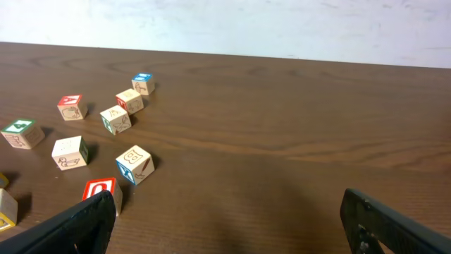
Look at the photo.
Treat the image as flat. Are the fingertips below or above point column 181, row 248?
above

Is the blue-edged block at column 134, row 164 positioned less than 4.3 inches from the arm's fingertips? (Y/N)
N

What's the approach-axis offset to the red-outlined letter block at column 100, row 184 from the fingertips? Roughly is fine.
5 inches

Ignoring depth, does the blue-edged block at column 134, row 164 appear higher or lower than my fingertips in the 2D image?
higher

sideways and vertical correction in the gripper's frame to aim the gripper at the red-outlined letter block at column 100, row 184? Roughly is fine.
5 inches to the left / 3 inches down

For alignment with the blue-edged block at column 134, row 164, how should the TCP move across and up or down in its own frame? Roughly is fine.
4 inches to the left / 3 inches down

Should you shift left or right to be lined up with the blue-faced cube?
left

